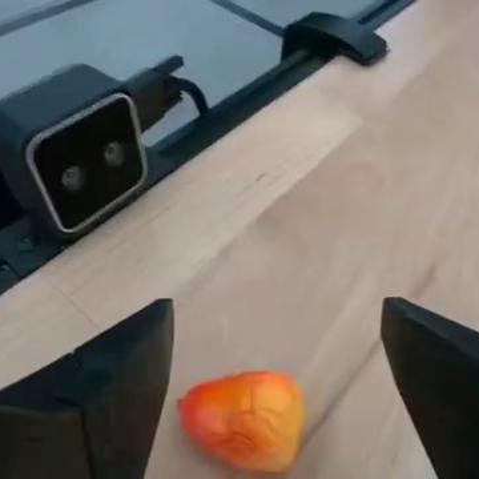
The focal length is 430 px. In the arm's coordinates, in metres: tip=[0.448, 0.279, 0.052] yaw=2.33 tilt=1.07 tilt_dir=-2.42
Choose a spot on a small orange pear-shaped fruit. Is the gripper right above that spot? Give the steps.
Small orange pear-shaped fruit: at (242, 407)
Going straight down, the gripper lands at: (258, 381)
Offset right in the picture ≈ -0.007 m
Offset up in the picture ≈ -0.016 m
Picture right, in the arm's axes = (cos(yaw), sin(yaw)) = (cos(2.33), sin(2.33)) = (-0.688, 0.725)
Picture up, in the arm's axes = (-sin(yaw), cos(yaw)) = (-0.725, -0.688)
Move = offset right × picture right + offset up × picture up = -0.007 × (-0.688, 0.725) + (-0.016) × (-0.725, -0.688) = (0.016, 0.006) m
New position = tip + move = (0.448, 0.279) + (0.016, 0.006) = (0.464, 0.285) m
Length of the move = √(0.016² + 0.006²) = 0.017 m
Lined up (within 0.02 m)? 0.017 < 0.02, so yes
